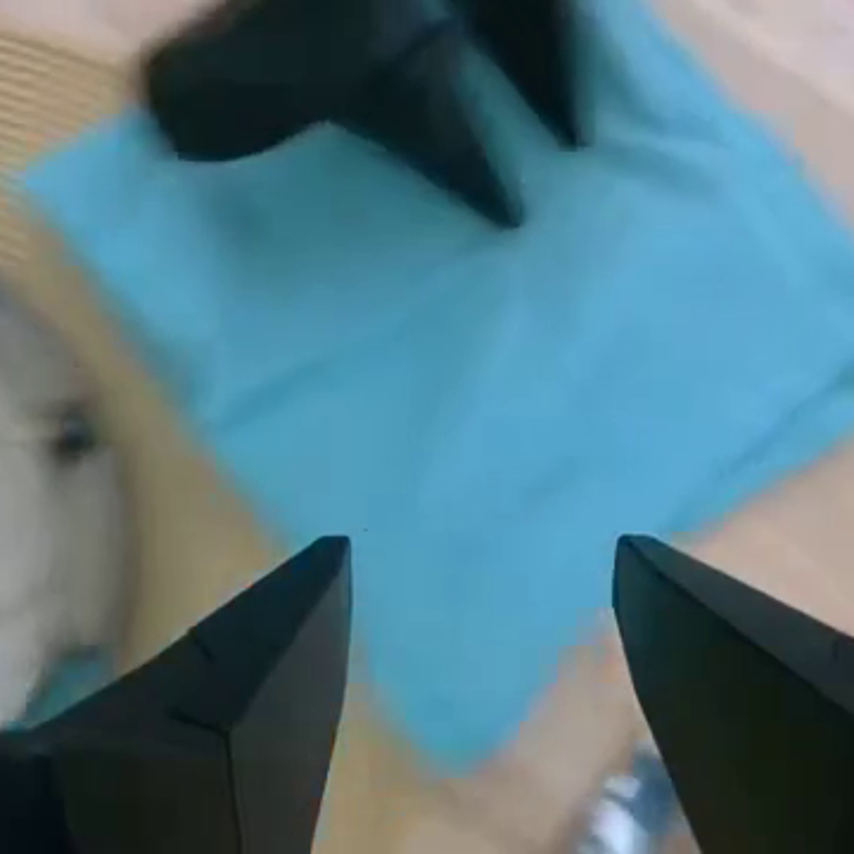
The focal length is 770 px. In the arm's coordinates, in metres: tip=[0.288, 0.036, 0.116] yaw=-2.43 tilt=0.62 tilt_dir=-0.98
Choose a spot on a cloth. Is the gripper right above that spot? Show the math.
Cloth: pixel (478, 394)
Spot straight below the gripper: (411, 601)
Error right in the image ≈ 0.021 m
Error up in the image ≈ 0.066 m
Image right, in the arm's axes = (cos(yaw), sin(yaw)) = (cos(-2.43), sin(-2.43)) = (-0.757, -0.653)
Image up, in the arm's axes = (-sin(yaw), cos(yaw)) = (0.653, -0.757)
Move = error right × image right + error up × image up = 0.021 × (-0.757, -0.653) + 0.066 × (0.653, -0.757) = (0.027, -0.064) m
Goal = tip + move = (0.288, 0.036) + (0.027, -0.064) = (0.315, -0.028) m
Length of the move = √(0.027² + (-0.064)²) = 0.069 m
Lined up (within 0.02 m)? 0.069 ≥ 0.02, so no
